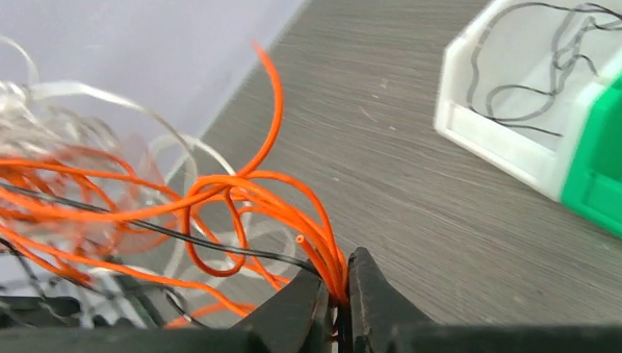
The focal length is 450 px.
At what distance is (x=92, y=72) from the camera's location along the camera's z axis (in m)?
0.629

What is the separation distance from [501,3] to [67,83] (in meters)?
0.539

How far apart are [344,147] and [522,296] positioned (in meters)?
0.234

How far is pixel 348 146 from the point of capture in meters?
0.456

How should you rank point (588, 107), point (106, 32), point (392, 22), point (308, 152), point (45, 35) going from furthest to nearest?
point (106, 32), point (45, 35), point (392, 22), point (308, 152), point (588, 107)

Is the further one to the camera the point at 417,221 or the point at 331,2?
the point at 331,2

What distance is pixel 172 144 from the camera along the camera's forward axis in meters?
0.714

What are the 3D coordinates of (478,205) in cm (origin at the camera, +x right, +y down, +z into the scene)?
(12.8, 2.2, 33.3)

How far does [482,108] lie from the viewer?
1.170 ft

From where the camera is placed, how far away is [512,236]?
304mm

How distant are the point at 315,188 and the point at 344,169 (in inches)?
1.41

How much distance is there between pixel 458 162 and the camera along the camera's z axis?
36.6 cm

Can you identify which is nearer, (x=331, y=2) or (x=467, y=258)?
(x=467, y=258)

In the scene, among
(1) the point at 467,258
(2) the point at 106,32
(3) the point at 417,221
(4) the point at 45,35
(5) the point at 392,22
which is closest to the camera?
(1) the point at 467,258

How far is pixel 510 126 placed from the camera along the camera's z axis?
343 millimetres

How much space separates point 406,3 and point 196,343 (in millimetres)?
558

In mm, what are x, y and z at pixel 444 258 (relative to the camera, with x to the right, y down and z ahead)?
(100, 61, 326)

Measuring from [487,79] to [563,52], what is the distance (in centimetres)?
7.3

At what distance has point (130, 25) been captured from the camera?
0.641 m

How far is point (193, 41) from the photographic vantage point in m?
0.698

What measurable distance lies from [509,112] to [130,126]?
0.529 metres

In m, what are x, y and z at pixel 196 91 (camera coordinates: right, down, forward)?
(-0.176, -0.131, 0.721)

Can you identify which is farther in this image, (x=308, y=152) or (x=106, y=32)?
(x=106, y=32)
